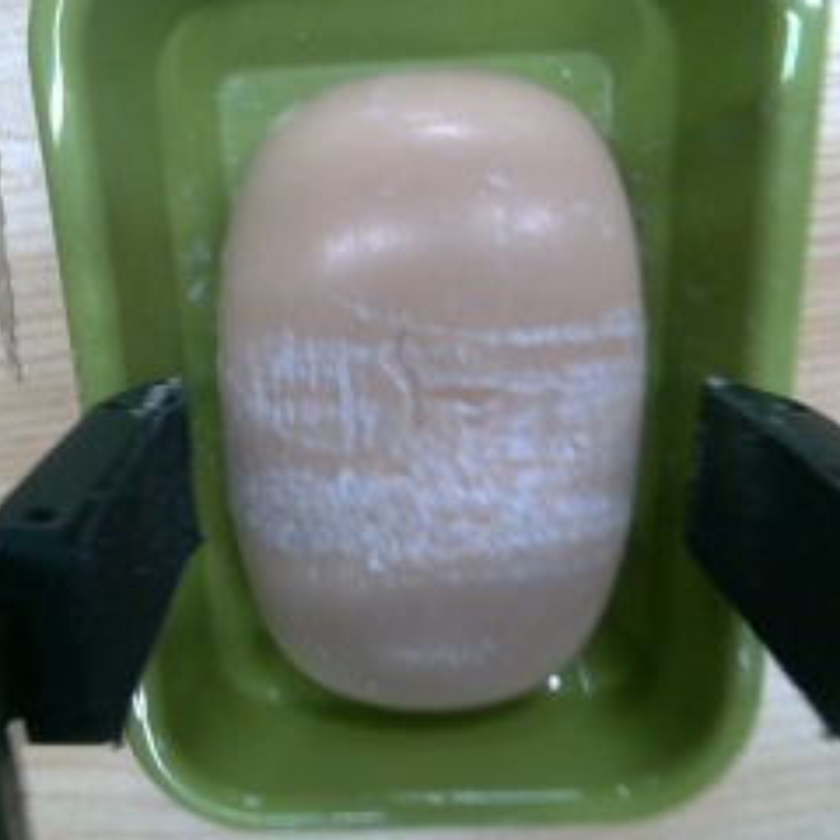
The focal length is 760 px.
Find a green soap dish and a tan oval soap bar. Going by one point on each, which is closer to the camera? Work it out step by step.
Green soap dish: pixel (169, 78), depth ~ 10.7 cm
Tan oval soap bar: pixel (432, 288), depth ~ 7.0 cm
Compare the depths: 7.0 < 10.7
Closer to the camera: tan oval soap bar
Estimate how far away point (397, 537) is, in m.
0.076
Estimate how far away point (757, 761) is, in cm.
15.0
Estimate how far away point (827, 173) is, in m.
0.123
